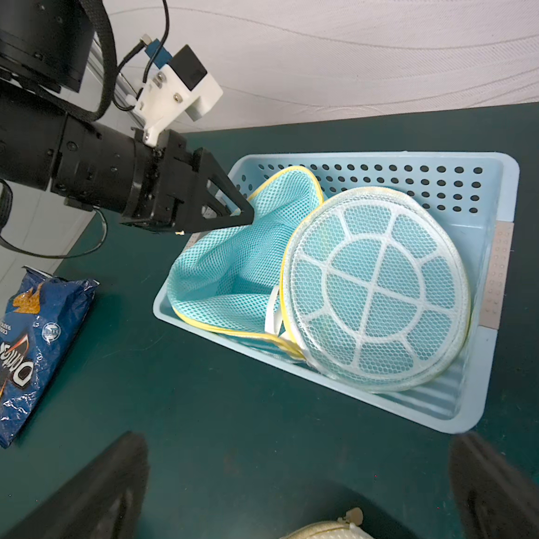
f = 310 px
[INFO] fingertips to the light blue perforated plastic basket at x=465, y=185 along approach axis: 25.5 cm
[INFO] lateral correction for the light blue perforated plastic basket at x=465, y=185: 16.7 cm to the right
